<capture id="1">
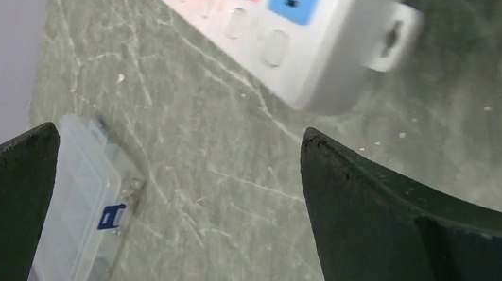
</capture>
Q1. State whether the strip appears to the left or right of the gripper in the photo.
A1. right

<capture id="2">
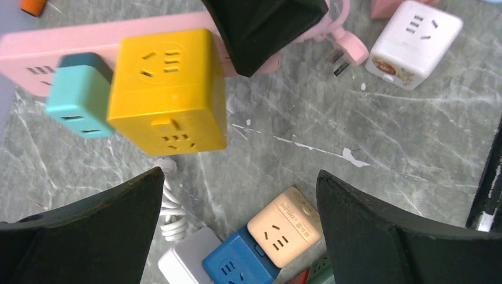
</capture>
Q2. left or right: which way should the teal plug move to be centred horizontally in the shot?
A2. right

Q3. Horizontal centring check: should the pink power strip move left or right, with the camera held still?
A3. right

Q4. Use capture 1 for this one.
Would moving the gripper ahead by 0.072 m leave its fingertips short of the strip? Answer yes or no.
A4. No

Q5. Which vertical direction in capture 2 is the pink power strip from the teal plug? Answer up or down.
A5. up

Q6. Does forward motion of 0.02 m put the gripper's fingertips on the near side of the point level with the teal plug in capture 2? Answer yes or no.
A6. Yes

